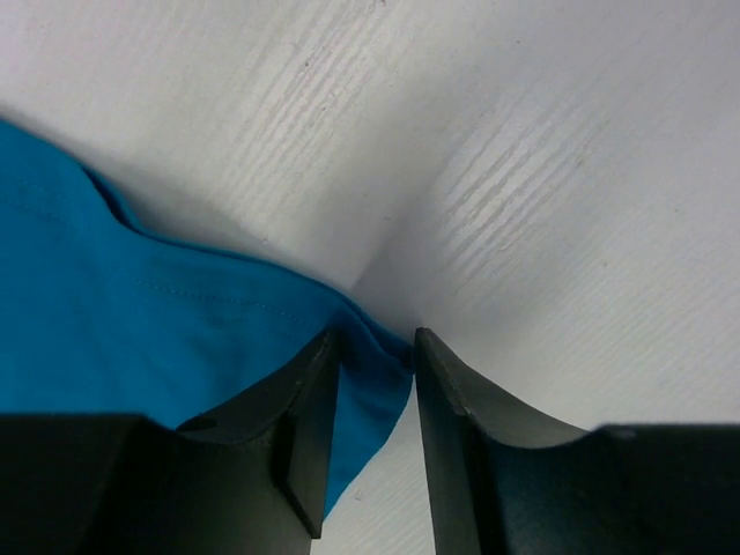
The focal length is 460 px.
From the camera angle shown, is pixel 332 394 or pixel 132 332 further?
pixel 132 332

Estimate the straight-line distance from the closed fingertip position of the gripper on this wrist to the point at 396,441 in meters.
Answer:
0.043

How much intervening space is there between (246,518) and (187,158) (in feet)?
0.350

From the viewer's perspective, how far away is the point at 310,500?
8.8 centimetres

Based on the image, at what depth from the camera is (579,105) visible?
126 mm

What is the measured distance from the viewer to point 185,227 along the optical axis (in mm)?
138

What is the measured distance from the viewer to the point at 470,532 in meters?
0.068

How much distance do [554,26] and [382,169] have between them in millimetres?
59

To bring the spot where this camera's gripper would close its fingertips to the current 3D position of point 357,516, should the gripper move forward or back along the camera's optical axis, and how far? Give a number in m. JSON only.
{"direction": "forward", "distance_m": 0.029}

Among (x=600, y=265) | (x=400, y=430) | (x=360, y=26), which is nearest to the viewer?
(x=360, y=26)

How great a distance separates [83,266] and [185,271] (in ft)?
0.111

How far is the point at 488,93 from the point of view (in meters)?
0.125

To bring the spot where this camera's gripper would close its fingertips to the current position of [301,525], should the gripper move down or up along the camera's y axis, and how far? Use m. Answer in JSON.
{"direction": "down", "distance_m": 0.024}

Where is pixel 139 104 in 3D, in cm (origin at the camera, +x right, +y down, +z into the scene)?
(-6.8, -5.1, 12.7)

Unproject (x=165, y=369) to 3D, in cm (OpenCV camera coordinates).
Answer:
(-7.1, 2.8, 15.0)

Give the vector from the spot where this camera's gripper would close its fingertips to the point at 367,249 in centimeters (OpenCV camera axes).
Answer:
(-0.2, -2.9, -0.9)

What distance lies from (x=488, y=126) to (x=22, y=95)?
0.430 ft

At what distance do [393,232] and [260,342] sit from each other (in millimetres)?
56

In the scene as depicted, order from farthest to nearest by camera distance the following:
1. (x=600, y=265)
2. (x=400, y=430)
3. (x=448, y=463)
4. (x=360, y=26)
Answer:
(x=400, y=430)
(x=600, y=265)
(x=360, y=26)
(x=448, y=463)

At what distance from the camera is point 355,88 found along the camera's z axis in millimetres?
125

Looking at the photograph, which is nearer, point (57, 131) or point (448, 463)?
point (448, 463)

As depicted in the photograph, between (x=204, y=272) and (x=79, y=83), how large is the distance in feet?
0.202

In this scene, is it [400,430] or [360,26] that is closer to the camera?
[360,26]

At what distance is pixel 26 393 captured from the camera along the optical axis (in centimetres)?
15.7

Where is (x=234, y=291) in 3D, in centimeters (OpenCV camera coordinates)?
(-4.5, 0.2, 14.1)

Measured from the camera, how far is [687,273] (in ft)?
0.470

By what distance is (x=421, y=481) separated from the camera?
0.173 meters
